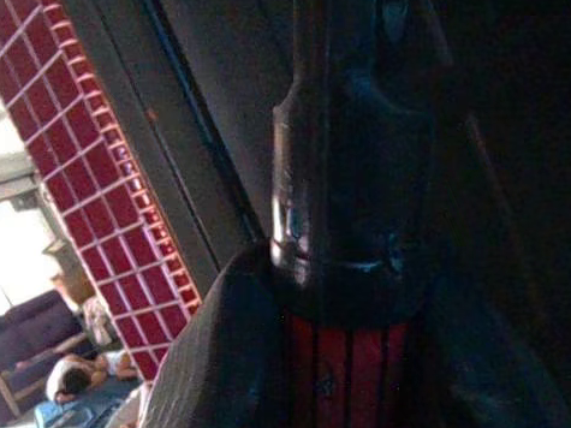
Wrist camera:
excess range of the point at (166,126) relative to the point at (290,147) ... 46 centimetres
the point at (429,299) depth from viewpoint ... 7 centimetres
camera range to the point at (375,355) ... 7 centimetres
